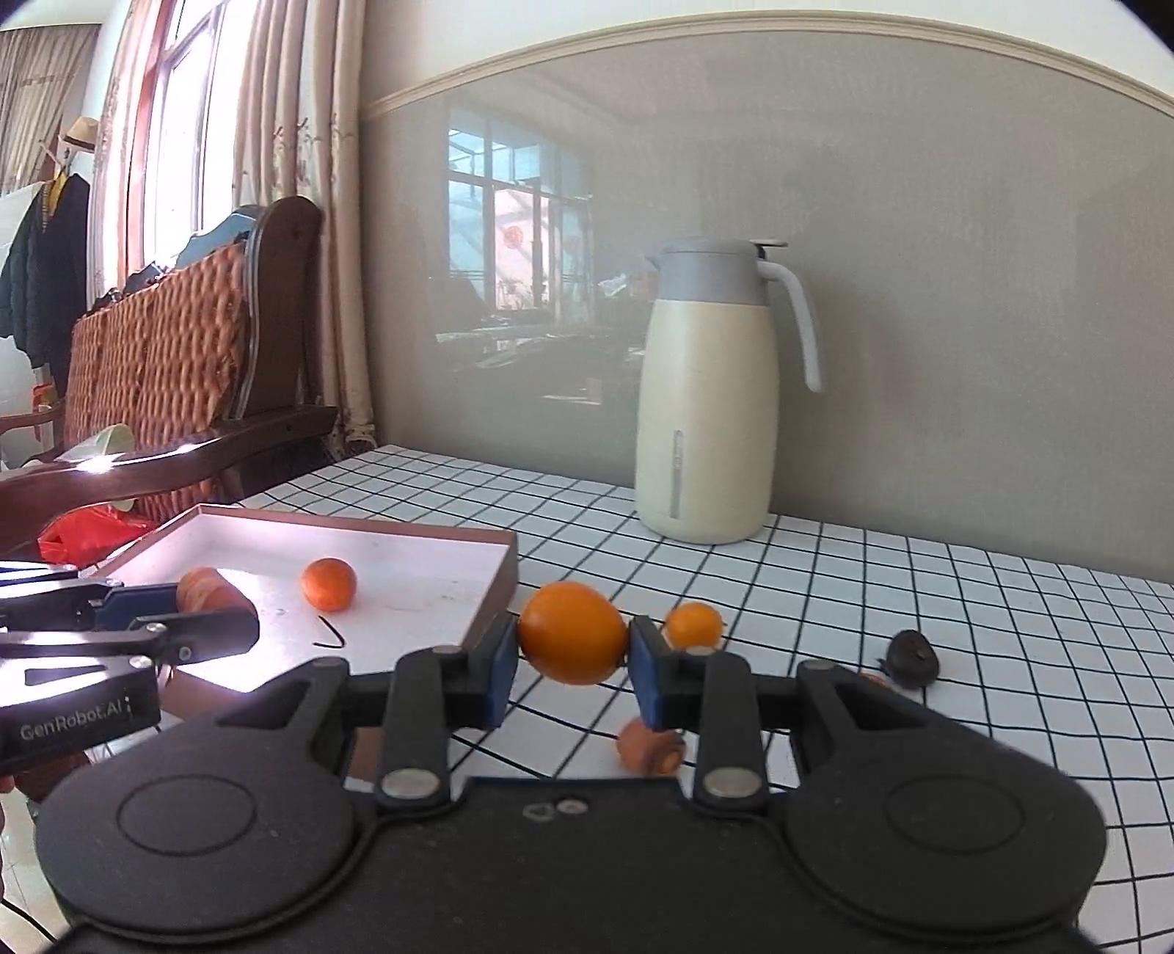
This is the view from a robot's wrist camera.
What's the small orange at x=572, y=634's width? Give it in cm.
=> about 2.9 cm
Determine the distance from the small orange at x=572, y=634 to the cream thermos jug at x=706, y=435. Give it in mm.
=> about 354 mm
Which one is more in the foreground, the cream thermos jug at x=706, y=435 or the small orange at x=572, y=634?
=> the small orange
